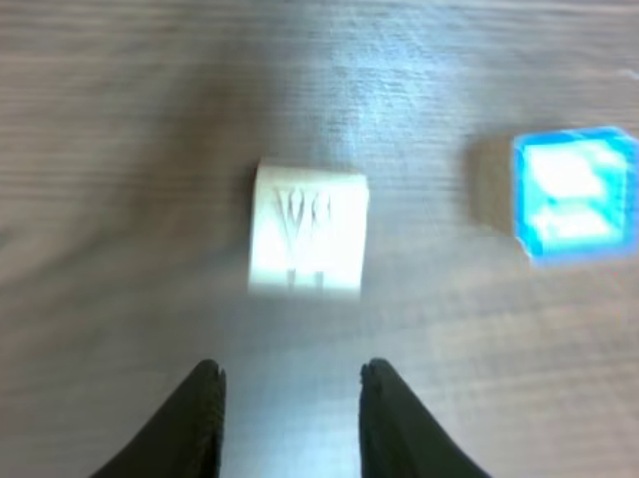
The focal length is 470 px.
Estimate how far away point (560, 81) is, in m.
0.146
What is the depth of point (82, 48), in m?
0.142
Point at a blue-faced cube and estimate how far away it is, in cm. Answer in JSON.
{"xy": [576, 203], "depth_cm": 12.2}
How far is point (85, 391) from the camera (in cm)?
16.4
